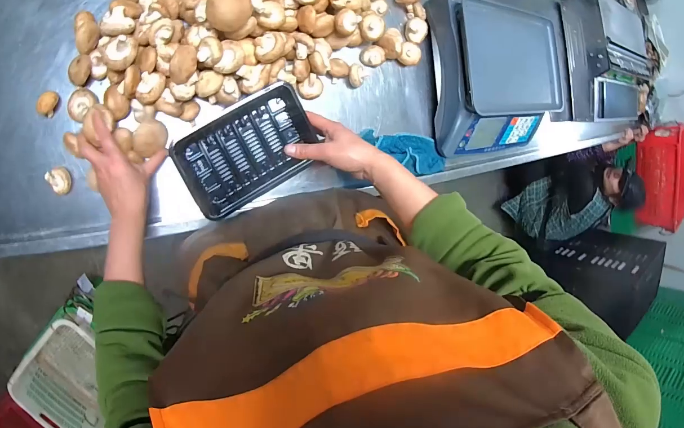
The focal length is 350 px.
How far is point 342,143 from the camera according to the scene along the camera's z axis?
0.469m

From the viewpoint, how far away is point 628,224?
1440 millimetres

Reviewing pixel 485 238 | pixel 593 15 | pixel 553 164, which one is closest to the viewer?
pixel 485 238

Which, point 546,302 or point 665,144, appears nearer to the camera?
point 546,302

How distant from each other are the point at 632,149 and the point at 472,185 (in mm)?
1064

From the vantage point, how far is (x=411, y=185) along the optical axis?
17.53 inches

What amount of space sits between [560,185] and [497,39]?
46.67 inches

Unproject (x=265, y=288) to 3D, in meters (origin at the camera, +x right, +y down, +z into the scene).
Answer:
(-0.062, 0.061, 0.269)

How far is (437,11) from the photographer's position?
593mm

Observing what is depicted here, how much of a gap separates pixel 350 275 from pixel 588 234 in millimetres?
2068

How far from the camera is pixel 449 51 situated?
595mm

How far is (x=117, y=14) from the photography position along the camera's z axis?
37.4cm

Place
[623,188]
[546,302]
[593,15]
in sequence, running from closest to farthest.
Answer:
[546,302], [593,15], [623,188]

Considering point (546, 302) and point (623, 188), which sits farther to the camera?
point (623, 188)

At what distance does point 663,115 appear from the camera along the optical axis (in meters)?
1.315

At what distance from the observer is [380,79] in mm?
641

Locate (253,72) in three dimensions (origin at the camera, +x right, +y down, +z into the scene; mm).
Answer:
(-139, -207, 477)

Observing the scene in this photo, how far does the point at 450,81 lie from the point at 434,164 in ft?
0.569

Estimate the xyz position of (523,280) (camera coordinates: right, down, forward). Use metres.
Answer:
(0.183, 0.075, 0.318)

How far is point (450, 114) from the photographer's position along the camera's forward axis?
0.644 m

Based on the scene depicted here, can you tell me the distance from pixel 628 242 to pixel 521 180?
80.5 centimetres

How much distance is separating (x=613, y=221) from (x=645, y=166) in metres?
0.370
